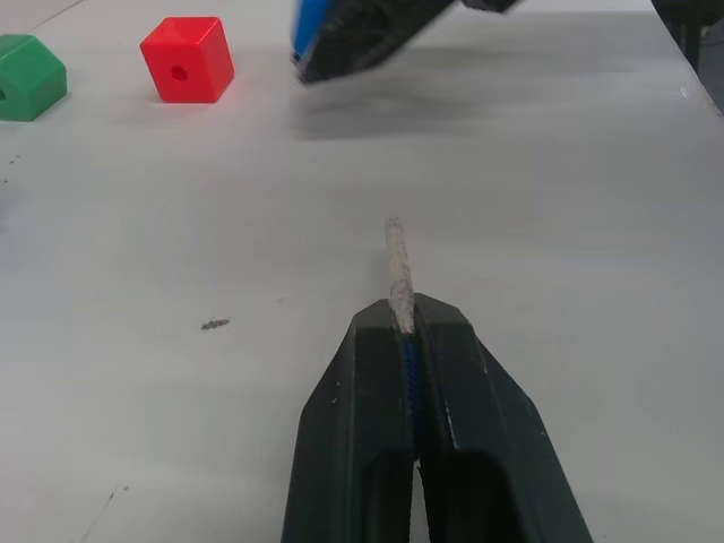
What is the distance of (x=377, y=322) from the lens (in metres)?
0.079

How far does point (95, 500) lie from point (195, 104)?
18.0 centimetres

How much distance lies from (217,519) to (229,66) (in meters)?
0.203

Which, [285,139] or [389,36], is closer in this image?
[389,36]

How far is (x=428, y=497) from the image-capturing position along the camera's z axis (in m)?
0.068

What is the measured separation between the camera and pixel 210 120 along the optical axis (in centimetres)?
20.8

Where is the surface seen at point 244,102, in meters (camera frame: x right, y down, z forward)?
(-0.057, -0.082, 0.217)

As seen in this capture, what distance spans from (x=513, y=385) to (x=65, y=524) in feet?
0.329

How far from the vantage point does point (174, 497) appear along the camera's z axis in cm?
9.8

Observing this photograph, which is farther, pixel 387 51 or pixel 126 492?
pixel 387 51

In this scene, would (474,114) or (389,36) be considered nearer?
(389,36)

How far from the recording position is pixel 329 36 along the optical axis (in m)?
0.155

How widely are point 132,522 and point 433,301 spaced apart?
3.17 inches

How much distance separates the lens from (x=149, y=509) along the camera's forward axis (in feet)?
0.318

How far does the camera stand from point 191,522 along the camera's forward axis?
0.309 feet

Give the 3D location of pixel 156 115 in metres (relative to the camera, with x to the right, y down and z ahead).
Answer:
(-0.099, -0.075, 0.215)

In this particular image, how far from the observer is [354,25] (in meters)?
0.153
